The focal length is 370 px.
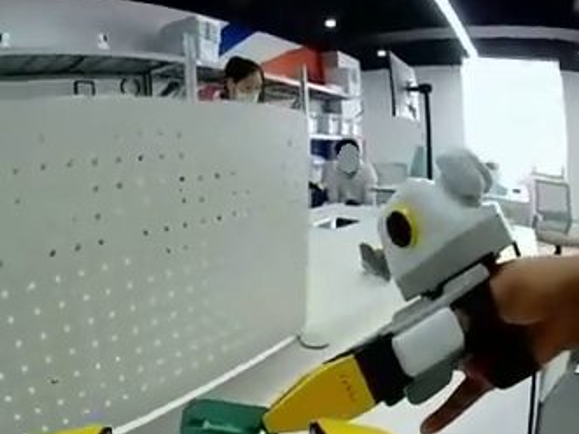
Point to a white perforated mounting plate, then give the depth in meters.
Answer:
(21, 282), 0.256 meters

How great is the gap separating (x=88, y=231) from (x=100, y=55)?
231.2cm

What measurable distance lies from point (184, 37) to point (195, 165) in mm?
2548

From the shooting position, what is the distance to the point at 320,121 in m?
4.138

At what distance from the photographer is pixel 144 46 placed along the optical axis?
2.883 m

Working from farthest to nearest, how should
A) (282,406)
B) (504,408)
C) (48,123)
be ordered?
(504,408) > (48,123) > (282,406)

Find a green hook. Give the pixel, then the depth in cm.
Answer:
(228,429), 14.0 cm

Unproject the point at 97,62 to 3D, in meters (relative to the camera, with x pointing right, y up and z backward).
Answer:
(-1.283, 1.138, -2.194)

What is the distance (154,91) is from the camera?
2.975 metres

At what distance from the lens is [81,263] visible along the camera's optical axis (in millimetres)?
304

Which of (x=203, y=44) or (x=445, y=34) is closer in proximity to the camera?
(x=203, y=44)

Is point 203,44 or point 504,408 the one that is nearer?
point 504,408

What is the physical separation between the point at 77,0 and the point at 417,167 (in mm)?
2843

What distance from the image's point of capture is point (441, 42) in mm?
5041

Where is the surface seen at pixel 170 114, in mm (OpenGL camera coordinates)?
(-123, 112, -373)

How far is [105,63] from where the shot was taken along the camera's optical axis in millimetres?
2280

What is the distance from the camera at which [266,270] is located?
526mm

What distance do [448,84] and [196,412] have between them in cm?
609.2

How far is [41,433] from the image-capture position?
266 mm
